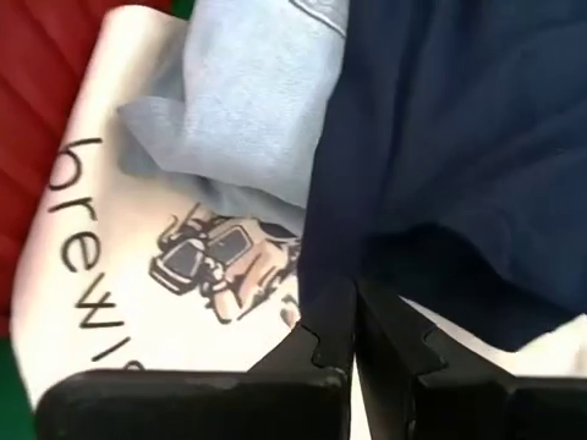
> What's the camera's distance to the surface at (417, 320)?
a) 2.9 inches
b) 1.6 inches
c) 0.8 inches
a)
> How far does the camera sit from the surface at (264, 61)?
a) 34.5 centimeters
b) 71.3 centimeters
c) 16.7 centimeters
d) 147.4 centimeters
c)
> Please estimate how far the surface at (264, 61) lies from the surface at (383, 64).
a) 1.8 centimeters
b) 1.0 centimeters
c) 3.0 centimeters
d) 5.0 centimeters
d)
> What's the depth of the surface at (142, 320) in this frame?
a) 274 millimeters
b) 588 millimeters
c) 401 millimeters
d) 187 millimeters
d)
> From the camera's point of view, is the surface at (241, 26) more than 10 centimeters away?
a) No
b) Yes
b)
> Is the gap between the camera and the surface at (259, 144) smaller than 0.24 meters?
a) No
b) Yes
b)
